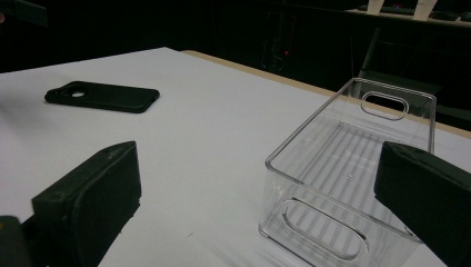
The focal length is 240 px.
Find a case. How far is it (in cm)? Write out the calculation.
Pixel: (102, 96)
Edges: (48, 90), (153, 102)
Span in pixels = √((153 − 48)² + (102 − 90)²) = 106 px
Real span ≈ 16.9 cm
Depth = focal length × real span / span in pixels = 240 × 16.9 / 106 = 38.3 cm
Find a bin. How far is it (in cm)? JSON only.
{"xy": [311, 138], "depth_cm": 24.9}
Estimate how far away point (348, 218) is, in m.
0.140
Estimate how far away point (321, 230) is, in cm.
20.3
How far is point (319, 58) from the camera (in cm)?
173.5
